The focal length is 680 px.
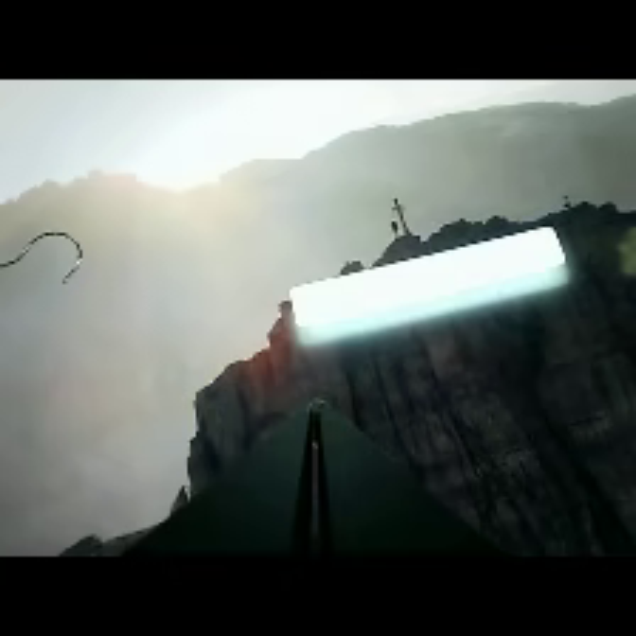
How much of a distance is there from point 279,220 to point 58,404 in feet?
0.82

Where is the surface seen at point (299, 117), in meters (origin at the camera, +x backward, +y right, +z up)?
(-0.648, 0.003, 0.201)

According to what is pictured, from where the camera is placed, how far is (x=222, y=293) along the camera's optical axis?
1.958 ft

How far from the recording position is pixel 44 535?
1.715 ft

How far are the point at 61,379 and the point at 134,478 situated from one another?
0.11 m

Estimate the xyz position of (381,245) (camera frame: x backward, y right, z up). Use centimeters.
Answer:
(-61.6, 7.7, 7.5)

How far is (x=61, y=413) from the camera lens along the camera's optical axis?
0.56m

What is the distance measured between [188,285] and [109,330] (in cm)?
7.8

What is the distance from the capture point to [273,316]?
588 mm

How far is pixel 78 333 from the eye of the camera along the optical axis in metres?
0.58

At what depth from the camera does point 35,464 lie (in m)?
0.54

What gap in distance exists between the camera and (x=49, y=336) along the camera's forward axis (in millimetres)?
582

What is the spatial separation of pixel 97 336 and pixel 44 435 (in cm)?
9.2

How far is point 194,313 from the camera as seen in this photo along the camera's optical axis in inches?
23.18

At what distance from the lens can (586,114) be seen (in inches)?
25.81

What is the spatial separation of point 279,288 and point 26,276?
22.3 cm

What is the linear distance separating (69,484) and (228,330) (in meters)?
0.18

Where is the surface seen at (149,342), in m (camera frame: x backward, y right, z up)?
(-0.578, -0.125, -0.012)
